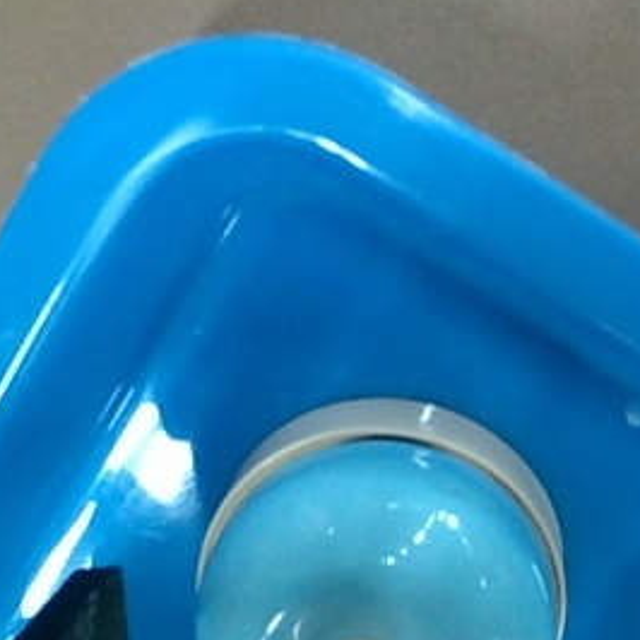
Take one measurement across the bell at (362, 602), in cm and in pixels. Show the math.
Actual span: about 5.9 cm
Opposite edges: (198, 602), (566, 602)
Span in the image = 566 - 198 = 368 px
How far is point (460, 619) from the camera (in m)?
0.14
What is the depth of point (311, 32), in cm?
15.8
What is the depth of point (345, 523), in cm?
13.8
